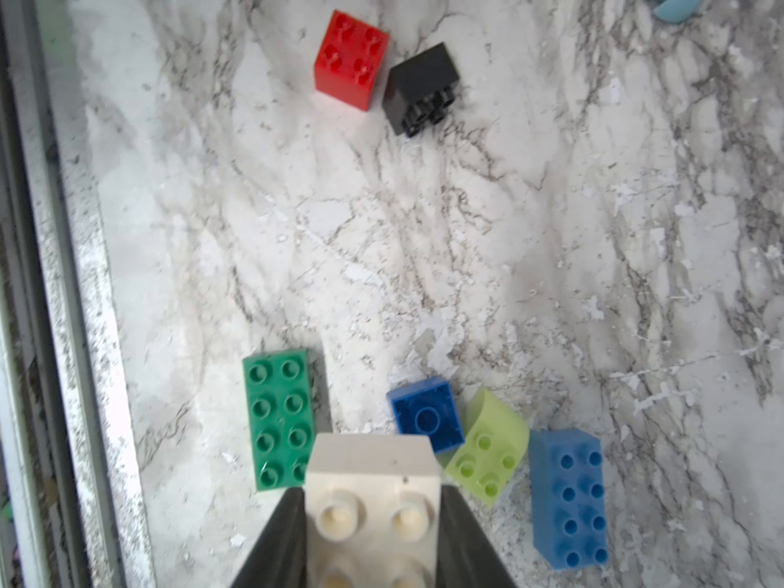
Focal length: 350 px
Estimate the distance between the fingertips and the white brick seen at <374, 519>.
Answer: 1.6 centimetres from the fingertips.
